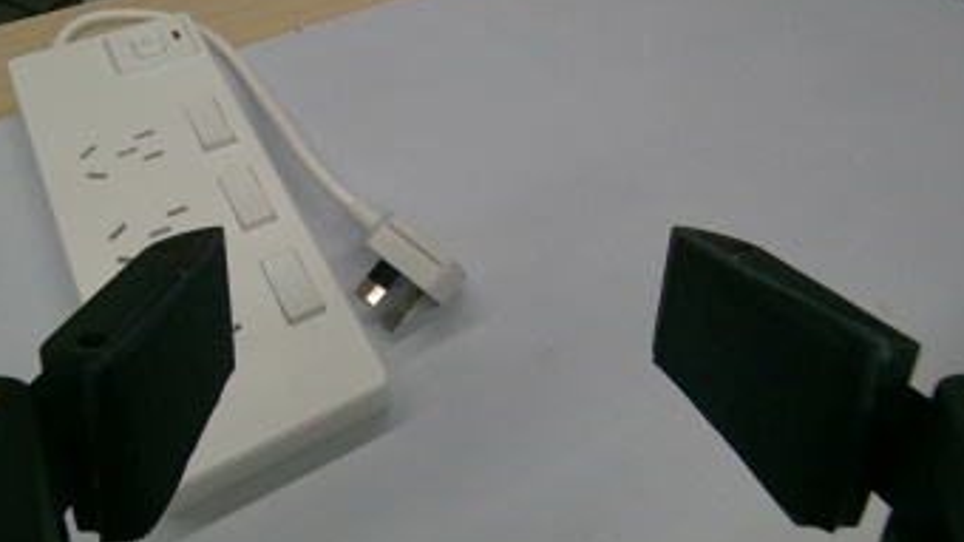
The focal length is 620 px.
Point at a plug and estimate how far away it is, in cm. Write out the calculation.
Location: (415, 268)
Edges: (366, 239), (425, 297)
Apparent span = √((425 − 366)² + (297 − 239)²) = 83 px
True span ≈ 3.2 cm
Depth = focal length × true span ÷ apparent span = 620 × 3.2 ÷ 83 = 23.9 cm
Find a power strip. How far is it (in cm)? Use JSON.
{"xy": [157, 168], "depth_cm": 25.1}
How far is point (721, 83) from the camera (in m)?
0.333
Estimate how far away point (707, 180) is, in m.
0.297
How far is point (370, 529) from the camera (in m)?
0.209
